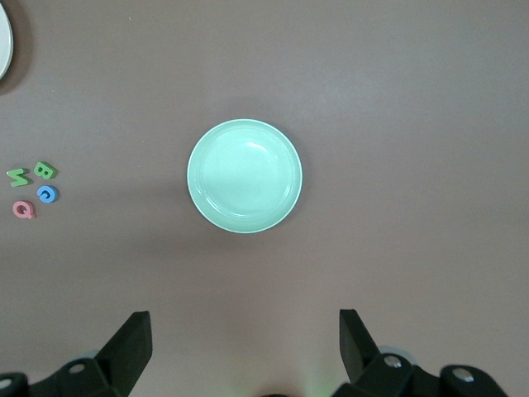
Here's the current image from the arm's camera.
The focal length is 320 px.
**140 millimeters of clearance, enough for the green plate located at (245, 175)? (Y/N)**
N

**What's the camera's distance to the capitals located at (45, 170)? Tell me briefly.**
Estimated at 574 millimeters.

